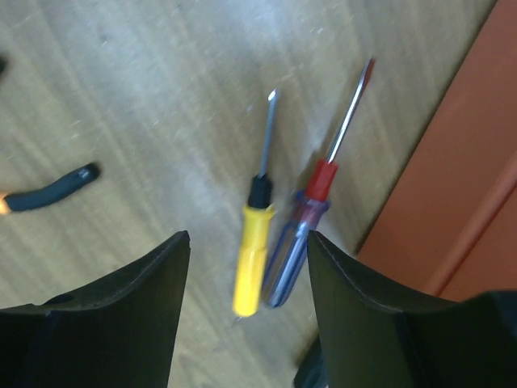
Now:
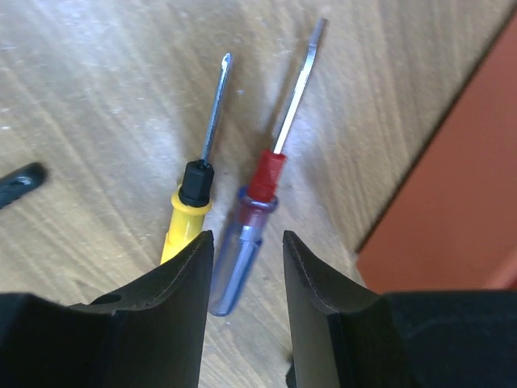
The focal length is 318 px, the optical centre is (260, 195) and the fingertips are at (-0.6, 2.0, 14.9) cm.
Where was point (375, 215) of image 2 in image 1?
[370, 218]
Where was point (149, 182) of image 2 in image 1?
[177, 181]
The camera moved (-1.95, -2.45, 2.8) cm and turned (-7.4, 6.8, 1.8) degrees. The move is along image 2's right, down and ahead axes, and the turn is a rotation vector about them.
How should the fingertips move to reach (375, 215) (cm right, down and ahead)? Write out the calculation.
Same point in image 1: (370, 218)
Lens distortion: small
Corrected for the turn = (370, 218) rotated by (7.4, -6.8, -1.8) degrees = (329, 174)
Shift in x = 329 - 375 = -46 px
Pixels from centre = 329 - 260 = 69 px
Depth = (focal length · move right - pixels from centre · move ahead) / shift = (318 · (-1.95) - 69 · 2.8) / (-46) = (-620.1 - 193.2) / (-46) = -813.3 / (-46) = 17.7 cm
Right of the camera = (x - centre x) · depth / focal length = (375 - 260) · 17.7 / 318 = 6.4 cm
Down from the camera = (y - centre y) · depth / focal length = (215 - 195) · 17.7 / 318 = 1.1 cm
Offset = (right, down, depth) - fingertips = (6.4, 1.1, 17.7) - (-0.6, 2.0, 14.9) = (7.0, -0.9, 2.8) cm
Between the fingers? no
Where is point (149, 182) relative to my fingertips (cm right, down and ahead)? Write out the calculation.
Same point in image 1: (177, 181)
Lens distortion: small
Corrected for the turn = (177, 181) rotated by (7.4, -6.8, -1.8) degrees = (133, 141)
Shift in y = 141 - 182 = -41 px
Pixels from centre = 141 - 195 = -54 px
Depth = (focal length · move down - pixels from centre · move ahead) / shift = (318 · (-2.45) - (-54) · 2.8) / (-41) = (-779.1 - (-151.2)) / (-41) = -627.9 / (-41) = 15.3 cm
Right of the camera = (x - centre x) · depth / focal length = (149 - 260) · 15.3 / 318 = -5.3 cm
Down from the camera = (y - centre y) · depth / focal length = (182 - 195) · 15.3 / 318 = -0.6 cm
Offset = (right, down, depth) - fingertips = (-5.3, -0.6, 15.3) - (-0.6, 2.0, 14.9) = (-4.7, -2.6, 0.4) cm
Between the fingers? no
